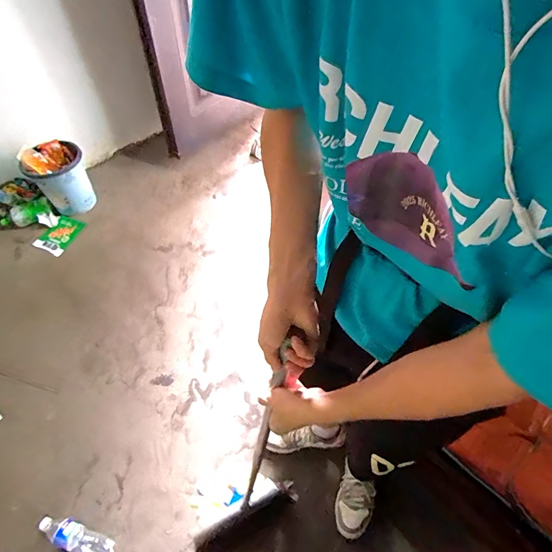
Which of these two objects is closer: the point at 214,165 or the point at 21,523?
the point at 21,523

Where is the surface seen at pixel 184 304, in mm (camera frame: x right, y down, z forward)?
(-359, 112, 1435)

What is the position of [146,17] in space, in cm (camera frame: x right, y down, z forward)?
(-45.1, -90.2, 127.7)

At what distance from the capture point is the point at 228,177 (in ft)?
5.843

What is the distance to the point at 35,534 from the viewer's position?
0.984 metres

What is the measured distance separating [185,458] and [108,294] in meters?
0.691

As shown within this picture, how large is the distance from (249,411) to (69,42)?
1613 mm

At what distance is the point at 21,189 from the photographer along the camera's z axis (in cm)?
153.1

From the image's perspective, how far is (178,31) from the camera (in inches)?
53.75

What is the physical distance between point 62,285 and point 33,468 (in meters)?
0.663

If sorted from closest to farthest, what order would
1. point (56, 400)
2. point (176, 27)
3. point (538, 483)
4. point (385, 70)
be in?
1. point (385, 70)
2. point (538, 483)
3. point (56, 400)
4. point (176, 27)

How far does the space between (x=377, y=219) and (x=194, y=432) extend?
42.21 inches

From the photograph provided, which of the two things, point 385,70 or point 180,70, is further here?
point 180,70

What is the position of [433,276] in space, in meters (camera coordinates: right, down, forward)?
(0.140, 0.001, 0.324)

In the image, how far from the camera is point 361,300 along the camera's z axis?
0.473 metres

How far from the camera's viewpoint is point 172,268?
4.983 feet

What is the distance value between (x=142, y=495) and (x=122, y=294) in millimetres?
716

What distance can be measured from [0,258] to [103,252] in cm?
39.7

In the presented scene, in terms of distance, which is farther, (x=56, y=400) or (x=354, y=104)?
(x=56, y=400)

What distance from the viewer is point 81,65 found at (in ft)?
5.237

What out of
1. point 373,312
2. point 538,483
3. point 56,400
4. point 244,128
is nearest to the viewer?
point 373,312

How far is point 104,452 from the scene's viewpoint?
1122 mm

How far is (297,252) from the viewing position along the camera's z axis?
16.69 inches
